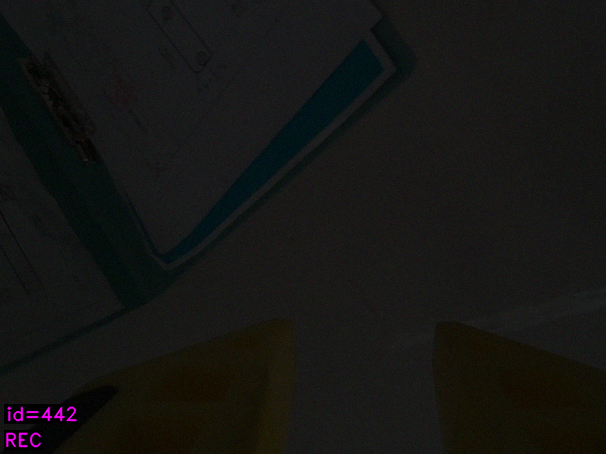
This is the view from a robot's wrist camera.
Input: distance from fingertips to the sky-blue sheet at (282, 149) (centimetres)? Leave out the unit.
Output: 15.9
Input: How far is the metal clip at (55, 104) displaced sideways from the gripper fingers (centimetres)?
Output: 22.4 left
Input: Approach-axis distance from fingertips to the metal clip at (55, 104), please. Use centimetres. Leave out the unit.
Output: 24.0
